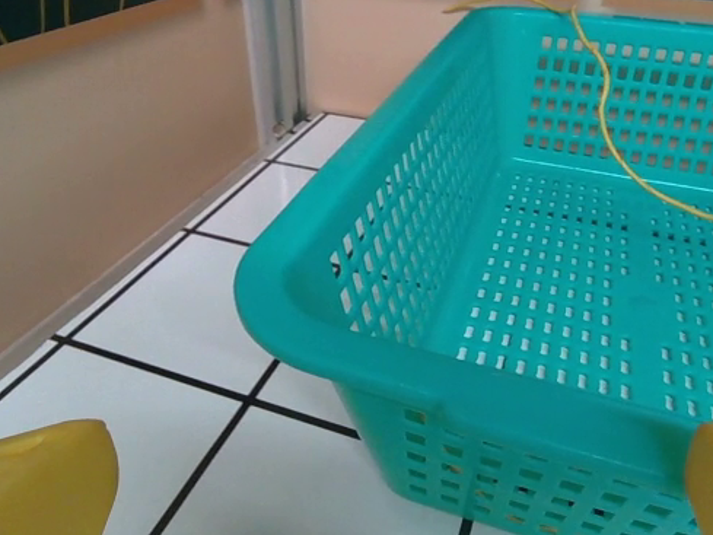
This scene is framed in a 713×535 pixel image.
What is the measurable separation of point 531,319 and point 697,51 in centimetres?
22.3

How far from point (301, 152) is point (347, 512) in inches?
11.82

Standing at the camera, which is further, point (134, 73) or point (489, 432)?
point (134, 73)

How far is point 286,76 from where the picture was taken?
0.526m

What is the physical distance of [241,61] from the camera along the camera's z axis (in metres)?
0.493

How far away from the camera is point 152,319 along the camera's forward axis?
0.982ft

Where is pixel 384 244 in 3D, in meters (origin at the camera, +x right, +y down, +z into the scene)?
(0.011, -0.009, 0.216)

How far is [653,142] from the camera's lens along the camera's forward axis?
1.251ft

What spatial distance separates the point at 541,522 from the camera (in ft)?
0.576

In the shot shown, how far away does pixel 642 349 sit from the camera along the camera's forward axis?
262mm

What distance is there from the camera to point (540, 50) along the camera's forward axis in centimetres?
38.0

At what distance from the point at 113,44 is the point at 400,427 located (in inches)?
12.69

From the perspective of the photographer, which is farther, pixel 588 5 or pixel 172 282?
pixel 588 5

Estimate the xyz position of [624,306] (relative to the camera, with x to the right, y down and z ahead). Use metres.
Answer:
(0.137, 0.020, 0.286)

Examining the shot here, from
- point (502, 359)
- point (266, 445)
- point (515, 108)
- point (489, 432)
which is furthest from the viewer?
point (515, 108)

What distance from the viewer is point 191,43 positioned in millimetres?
429

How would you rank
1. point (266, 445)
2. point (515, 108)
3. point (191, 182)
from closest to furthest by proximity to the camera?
point (266, 445), point (515, 108), point (191, 182)

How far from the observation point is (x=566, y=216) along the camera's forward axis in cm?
35.9

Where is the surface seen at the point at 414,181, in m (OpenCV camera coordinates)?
(0.025, -0.037, 0.246)

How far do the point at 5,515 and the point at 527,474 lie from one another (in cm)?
11.8

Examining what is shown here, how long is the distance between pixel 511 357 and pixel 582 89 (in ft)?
0.734

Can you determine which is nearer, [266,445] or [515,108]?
[266,445]

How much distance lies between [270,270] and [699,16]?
405mm
